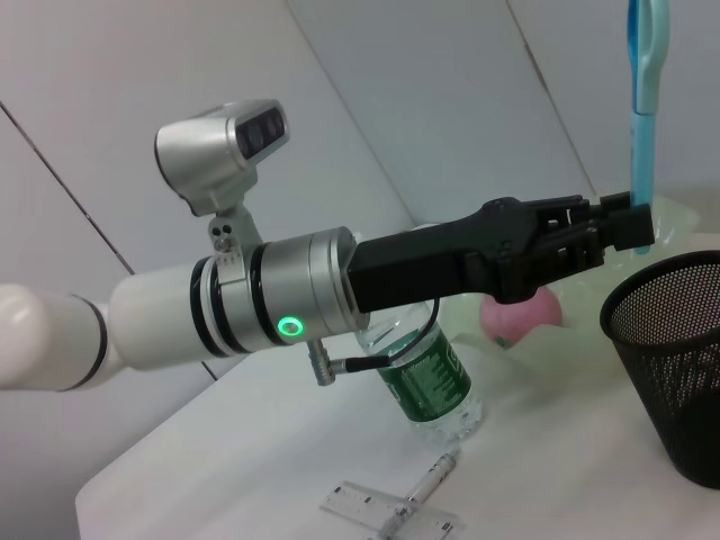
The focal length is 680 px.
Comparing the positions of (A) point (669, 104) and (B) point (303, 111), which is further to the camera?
(B) point (303, 111)

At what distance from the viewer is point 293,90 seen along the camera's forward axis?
37.99 inches

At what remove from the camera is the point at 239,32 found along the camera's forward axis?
36.44 inches

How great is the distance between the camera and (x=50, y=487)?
33.90 inches

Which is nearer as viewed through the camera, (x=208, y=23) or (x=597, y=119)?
(x=597, y=119)

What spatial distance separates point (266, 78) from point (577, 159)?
469mm

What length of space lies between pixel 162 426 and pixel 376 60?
1.785 feet

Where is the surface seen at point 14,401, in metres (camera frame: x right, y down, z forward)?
(-0.428, 0.157, 0.833)

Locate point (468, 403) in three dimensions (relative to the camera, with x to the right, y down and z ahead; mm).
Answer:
(78, 102, 529)

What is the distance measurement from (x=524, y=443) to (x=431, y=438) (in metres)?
0.080

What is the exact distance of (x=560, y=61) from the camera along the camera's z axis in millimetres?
612

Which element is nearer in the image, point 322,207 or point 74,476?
point 74,476

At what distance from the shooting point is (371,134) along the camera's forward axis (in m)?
0.991

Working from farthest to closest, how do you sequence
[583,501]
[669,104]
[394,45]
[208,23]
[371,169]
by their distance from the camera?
[371,169]
[208,23]
[394,45]
[669,104]
[583,501]

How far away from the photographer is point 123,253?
34.68 inches

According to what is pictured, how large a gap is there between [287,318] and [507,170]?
0.456 meters

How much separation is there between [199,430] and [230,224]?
0.494 metres

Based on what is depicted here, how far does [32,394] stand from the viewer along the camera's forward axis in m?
0.842

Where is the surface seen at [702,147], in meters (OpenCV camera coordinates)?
(0.267, -0.099, 0.548)

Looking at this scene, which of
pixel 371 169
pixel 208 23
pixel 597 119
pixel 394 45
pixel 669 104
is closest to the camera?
pixel 669 104

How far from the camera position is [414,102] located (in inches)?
33.33

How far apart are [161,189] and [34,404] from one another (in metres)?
0.308

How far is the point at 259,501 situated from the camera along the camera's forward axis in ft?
2.011
